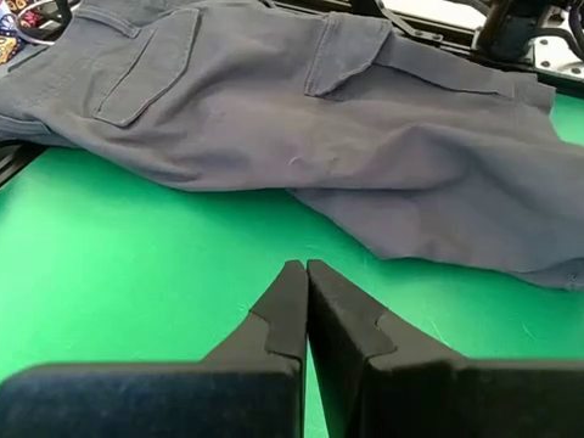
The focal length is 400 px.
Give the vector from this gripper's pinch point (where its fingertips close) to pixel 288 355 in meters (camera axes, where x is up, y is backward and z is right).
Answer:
(-0.002, 0.051, -0.003)

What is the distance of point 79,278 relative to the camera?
0.817 feet

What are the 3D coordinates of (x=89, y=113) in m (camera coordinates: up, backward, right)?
(0.084, -0.302, -0.161)

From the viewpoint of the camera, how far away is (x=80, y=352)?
219mm

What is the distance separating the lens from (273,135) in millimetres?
278

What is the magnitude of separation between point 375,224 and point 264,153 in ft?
0.31

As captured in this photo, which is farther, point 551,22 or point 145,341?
point 551,22

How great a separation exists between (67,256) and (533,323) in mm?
315

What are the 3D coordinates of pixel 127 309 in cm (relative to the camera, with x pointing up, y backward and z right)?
(-5.7, -23.9, -10.3)

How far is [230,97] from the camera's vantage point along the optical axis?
1.015 feet

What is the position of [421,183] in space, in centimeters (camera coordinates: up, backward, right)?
(2.5, -27.7, 8.8)

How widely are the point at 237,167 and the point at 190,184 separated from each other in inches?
1.69

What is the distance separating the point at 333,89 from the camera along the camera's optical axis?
1.087 ft

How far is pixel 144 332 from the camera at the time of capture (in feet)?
0.76

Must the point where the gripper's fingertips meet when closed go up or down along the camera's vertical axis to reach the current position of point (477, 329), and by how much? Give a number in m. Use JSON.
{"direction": "down", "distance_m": 0.052}

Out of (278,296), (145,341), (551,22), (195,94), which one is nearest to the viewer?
(278,296)

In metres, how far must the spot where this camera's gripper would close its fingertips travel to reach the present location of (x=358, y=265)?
0.18

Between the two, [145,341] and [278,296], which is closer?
[278,296]

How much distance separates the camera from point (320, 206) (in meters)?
0.30

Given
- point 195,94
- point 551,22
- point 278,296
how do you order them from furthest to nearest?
point 551,22, point 195,94, point 278,296

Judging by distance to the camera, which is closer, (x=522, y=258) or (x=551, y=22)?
(x=522, y=258)

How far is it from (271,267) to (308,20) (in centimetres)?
21.1

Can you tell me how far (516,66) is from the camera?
1.467 ft

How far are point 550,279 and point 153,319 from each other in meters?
0.27

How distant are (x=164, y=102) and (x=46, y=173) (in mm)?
118

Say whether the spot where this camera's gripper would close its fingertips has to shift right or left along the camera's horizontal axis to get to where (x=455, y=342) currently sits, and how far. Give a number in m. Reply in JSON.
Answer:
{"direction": "right", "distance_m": 0.098}

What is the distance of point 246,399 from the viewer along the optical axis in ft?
0.11
